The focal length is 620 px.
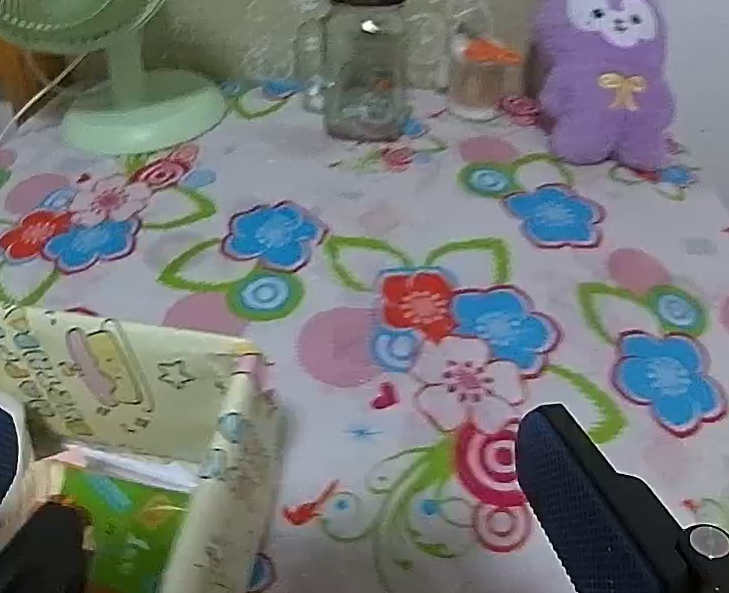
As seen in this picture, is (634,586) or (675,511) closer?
(634,586)

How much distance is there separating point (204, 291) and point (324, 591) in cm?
21.3

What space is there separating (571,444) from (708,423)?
0.282m

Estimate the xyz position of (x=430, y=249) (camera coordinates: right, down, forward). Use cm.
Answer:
(4.6, -3.2, 43.2)

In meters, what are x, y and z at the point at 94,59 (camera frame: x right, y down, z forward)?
(-0.316, -0.280, 0.644)

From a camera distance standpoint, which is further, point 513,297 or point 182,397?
point 513,297

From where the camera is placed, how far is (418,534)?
27.1 centimetres

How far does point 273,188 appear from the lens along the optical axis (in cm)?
48.5

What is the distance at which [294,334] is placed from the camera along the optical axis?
1.201ft

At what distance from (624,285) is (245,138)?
1.157 feet

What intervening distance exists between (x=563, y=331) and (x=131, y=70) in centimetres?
45.2

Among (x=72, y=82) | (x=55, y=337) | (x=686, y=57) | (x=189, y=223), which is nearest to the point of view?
(x=55, y=337)

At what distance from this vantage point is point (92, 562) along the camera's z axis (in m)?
0.189

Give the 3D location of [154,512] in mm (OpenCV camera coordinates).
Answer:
(-73, 79, 204)

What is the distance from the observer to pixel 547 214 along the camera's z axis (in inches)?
18.49

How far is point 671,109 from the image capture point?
52.0 centimetres

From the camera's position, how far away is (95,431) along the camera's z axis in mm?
260

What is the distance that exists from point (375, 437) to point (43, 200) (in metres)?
0.348

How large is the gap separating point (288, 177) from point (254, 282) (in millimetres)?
134

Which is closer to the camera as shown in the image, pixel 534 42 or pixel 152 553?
pixel 152 553

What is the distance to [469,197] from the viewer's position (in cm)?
48.3

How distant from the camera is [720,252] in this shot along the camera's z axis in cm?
44.1

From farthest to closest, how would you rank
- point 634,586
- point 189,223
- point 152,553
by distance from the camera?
1. point 189,223
2. point 152,553
3. point 634,586
